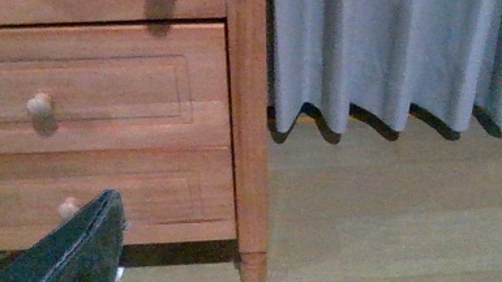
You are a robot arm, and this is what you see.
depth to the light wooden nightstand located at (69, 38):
0.484 m.
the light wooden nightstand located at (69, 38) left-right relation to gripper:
Left.
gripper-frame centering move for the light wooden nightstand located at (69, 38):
Left by 0.213 m and down by 0.128 m.
